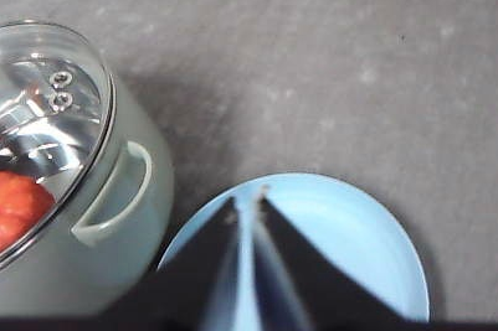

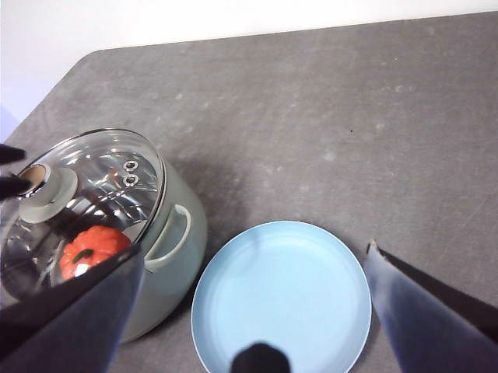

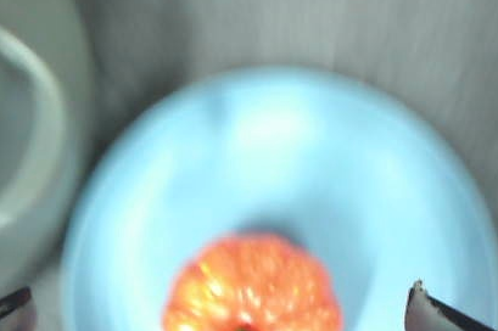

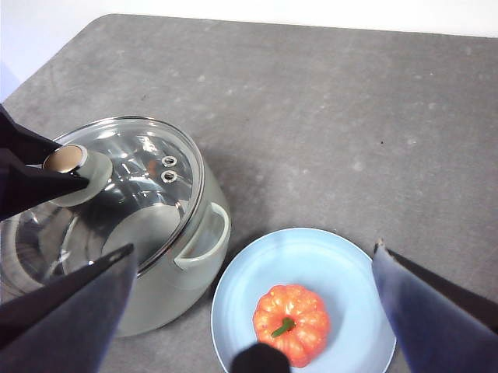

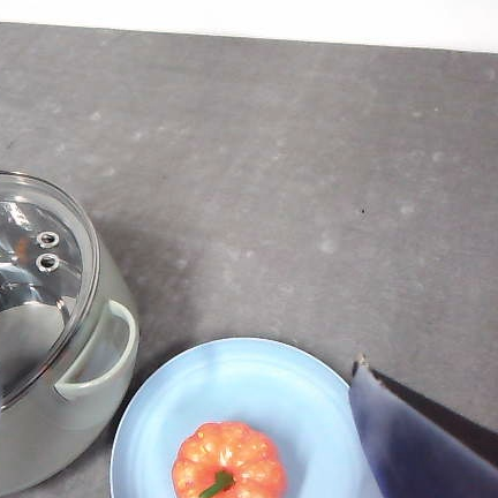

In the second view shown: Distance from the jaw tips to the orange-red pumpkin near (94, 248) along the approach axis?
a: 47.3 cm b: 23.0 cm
b

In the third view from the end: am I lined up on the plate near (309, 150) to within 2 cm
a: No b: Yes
a

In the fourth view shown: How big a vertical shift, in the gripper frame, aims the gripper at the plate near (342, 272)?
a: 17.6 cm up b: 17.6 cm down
b

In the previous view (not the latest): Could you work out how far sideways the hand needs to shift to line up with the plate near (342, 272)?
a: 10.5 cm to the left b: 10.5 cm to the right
b

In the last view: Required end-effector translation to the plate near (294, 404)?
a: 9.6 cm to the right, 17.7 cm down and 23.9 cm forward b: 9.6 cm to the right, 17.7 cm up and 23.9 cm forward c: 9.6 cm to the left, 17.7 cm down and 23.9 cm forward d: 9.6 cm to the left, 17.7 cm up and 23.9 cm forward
a

